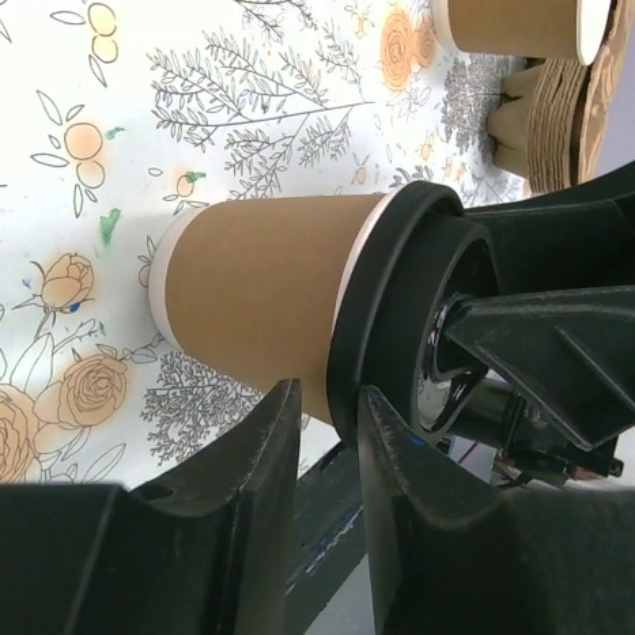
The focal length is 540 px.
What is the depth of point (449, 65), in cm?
37.5
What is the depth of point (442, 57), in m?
0.36
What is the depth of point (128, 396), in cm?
19.9
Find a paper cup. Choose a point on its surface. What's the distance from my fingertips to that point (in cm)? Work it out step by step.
Where the fingertips would meet: pixel (325, 395), depth ≈ 14.9 cm
Paper cup: pixel (518, 27), depth ≈ 31.1 cm
Ahead = object depth - fingertip depth = 31.1 - 14.9 = 16.2 cm
Right of the fingertips ≈ 11.2 cm
Down from the fingertips ≈ -19.7 cm
Straight-line distance = sqrt(ahead^2 + right^2 + down^2) = sqrt(16.2^2 + 11.2^2 + (-19.7)^2) = 27.9 cm
